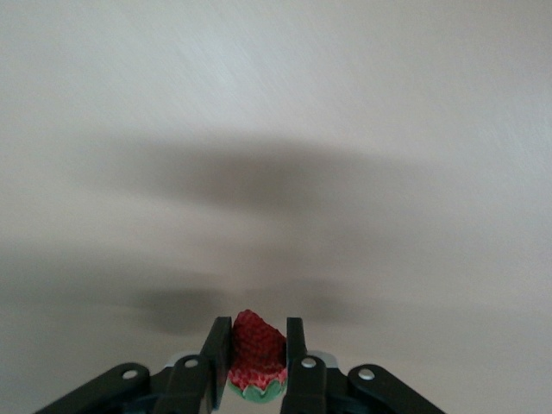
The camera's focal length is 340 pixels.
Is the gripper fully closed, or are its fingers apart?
Partly open, fingers apart
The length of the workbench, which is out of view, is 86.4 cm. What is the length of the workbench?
The workbench is 86.4 cm long.
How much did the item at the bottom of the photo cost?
The photo can't show what it cost, so I can't tell.
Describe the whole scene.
A black two-fingered gripper at the bottom of the view has a bumpy red strawberry with a green base between its fingers. Behind it is a plain, pale greyish surface with soft, blurry shadows across it.
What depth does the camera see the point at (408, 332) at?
211 mm
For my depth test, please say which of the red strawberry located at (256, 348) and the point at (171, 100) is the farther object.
The point at (171, 100)
